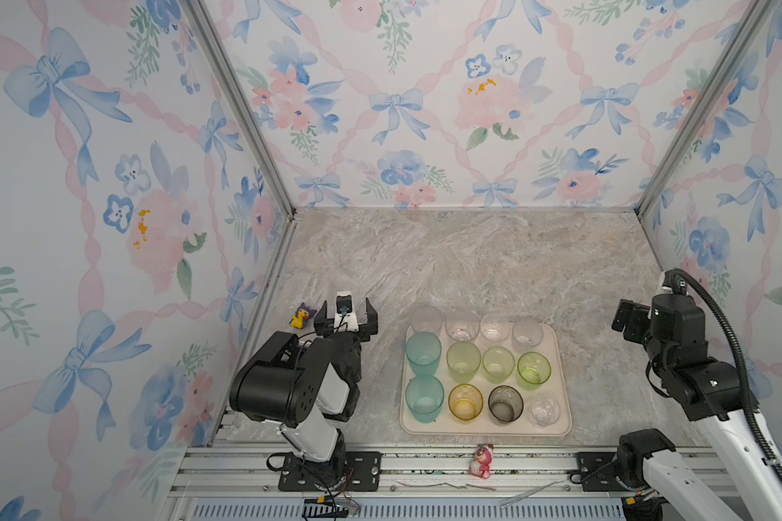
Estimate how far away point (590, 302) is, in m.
1.023
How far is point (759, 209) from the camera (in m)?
0.817
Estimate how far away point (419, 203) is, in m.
1.269
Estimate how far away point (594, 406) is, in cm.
84.8
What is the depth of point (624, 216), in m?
1.248
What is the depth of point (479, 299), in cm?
103.2
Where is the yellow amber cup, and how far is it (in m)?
(466, 401), 0.840 m
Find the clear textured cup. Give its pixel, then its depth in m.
(427, 319), 0.885 m
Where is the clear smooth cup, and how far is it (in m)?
(465, 326), 0.895 m
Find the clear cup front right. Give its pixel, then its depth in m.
(553, 304), 1.021 m
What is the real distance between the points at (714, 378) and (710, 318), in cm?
55.9
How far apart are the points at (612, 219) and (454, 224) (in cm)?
52.9
